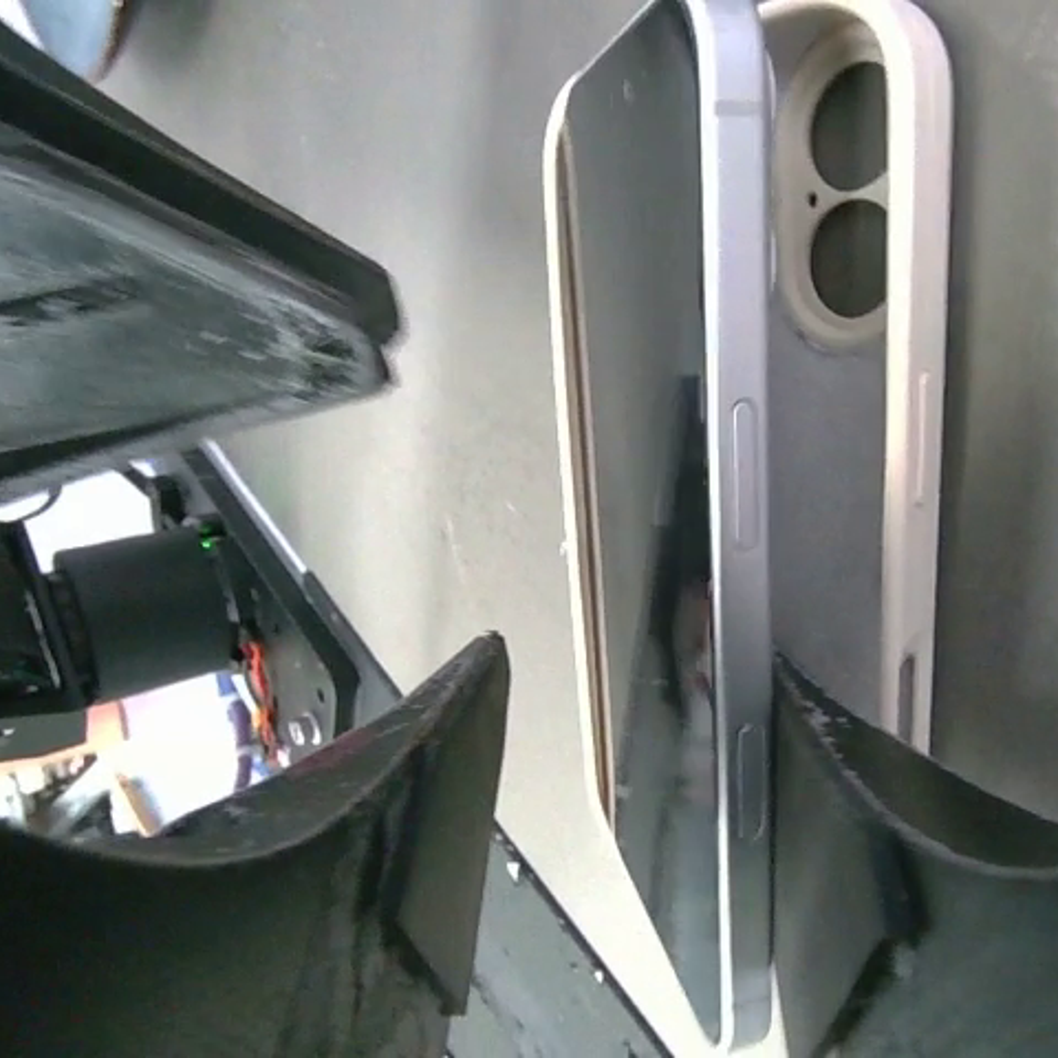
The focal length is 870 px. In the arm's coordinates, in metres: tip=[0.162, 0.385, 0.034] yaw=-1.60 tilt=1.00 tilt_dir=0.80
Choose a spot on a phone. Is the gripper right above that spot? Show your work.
Phone: at (660, 131)
Going straight down, the gripper lands at: (715, 623)
Gap right in the picture ~ 0.022 m (measured in the arm's xy plane; from this camera angle, the point appears left of the landing spot)
Gap up in the picture ~ 0.079 m
Picture right, in the arm's axes = (cos(yaw), sin(yaw)) = (cos(-1.60), sin(-1.60)) = (-0.029, -1.000)
Picture up, in the arm's axes = (-sin(yaw), cos(yaw)) = (1.000, -0.029)
Move = gap right * picture right + gap up * picture up = 0.022 * (-0.029, -1.000) + 0.079 * (1.000, -0.029) = (0.078, -0.024) m
Goal = tip + move = (0.162, 0.385) + (0.078, -0.024) = (0.240, 0.361) m
Distance to move = sqrt(0.078**2 + (-0.024)**2) = 0.082 m
Lined up (within 0.02 m)? 0.082 >= 0.02, so no
